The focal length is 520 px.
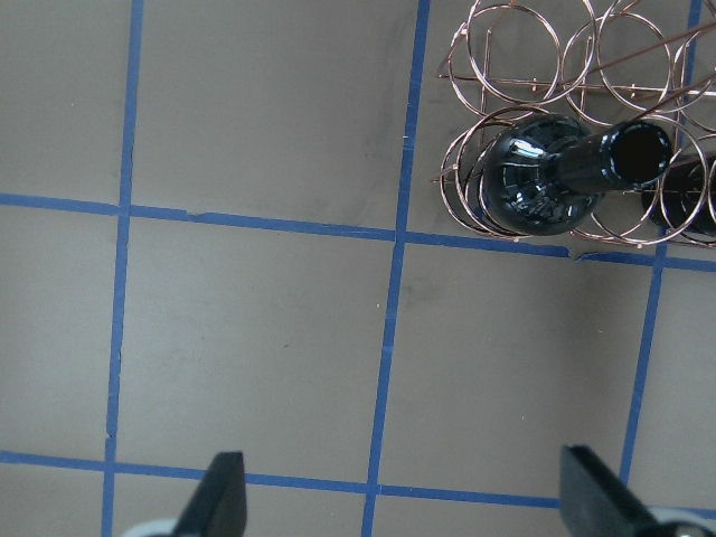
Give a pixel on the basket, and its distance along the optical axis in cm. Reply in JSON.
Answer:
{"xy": [503, 44], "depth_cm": 44.7}

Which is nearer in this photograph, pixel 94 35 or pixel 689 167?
pixel 689 167

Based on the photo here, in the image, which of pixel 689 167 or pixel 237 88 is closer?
pixel 689 167

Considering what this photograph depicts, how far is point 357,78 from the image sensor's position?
0.447 metres

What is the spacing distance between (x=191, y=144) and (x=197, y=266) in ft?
0.351

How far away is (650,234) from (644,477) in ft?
0.760

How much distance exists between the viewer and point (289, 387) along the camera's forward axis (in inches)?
18.72

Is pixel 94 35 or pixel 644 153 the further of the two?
pixel 94 35

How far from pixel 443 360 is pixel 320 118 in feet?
0.801

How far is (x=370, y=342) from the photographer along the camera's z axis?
1.550ft

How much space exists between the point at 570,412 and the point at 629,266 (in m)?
0.145

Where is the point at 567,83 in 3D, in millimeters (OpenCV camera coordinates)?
(175, -157, 446)

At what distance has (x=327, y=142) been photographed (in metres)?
0.453

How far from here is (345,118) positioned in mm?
451

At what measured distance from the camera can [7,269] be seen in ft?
1.505

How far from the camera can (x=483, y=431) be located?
483mm

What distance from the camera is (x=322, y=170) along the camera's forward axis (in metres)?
0.455

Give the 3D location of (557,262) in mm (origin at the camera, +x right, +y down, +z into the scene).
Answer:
(174, -3, 467)
